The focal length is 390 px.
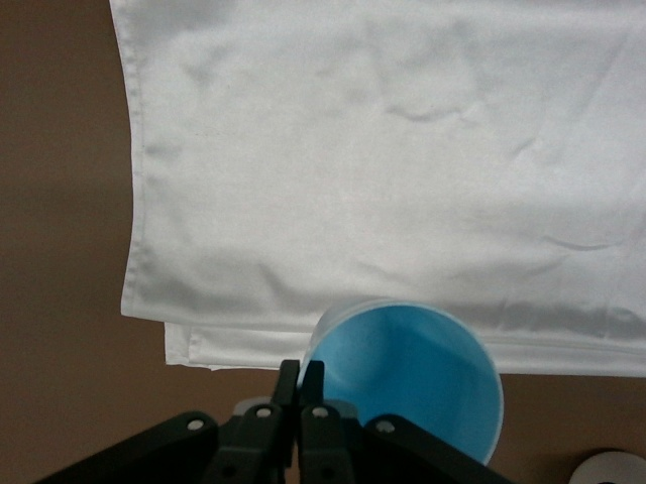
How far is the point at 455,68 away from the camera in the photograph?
325 mm

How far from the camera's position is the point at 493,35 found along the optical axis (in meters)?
0.319

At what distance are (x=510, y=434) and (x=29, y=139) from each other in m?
0.527

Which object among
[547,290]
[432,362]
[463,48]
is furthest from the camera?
[547,290]

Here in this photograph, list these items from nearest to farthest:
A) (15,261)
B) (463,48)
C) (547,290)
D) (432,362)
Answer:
(432,362), (463,48), (547,290), (15,261)

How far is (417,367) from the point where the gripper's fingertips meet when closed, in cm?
7.4

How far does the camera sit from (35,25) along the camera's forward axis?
0.337 meters

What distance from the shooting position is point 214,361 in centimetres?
36.3

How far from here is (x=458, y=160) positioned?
33.6 cm

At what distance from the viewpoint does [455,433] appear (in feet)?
0.550

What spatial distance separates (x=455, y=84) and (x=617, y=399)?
1.076 ft

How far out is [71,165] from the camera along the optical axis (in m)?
0.354

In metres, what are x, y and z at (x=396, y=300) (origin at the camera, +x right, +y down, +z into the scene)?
(0.028, 0.022, 0.155)

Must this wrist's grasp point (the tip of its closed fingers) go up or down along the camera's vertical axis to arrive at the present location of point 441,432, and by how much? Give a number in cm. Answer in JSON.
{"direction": "down", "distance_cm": 2.2}

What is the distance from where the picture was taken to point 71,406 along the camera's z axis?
0.389 m

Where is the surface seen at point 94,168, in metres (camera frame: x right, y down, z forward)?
(-0.211, -0.071, 0.353)

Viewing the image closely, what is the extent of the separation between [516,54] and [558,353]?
0.864ft

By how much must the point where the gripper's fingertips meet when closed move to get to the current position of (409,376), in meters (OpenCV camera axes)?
(0.055, 0.008, 0.046)

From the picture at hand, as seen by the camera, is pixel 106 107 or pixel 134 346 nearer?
pixel 106 107

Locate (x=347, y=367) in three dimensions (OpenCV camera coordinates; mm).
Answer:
(12, 68, 218)

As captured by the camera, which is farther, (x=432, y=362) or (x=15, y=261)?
(x=15, y=261)

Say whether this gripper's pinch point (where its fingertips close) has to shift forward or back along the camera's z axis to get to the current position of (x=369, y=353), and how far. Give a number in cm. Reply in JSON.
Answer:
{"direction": "forward", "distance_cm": 5.4}

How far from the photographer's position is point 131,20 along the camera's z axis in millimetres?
315

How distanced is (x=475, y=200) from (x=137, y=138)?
0.303 metres

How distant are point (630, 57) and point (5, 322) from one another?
609 millimetres

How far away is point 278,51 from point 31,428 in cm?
43.9

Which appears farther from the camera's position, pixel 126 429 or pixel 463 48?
pixel 126 429
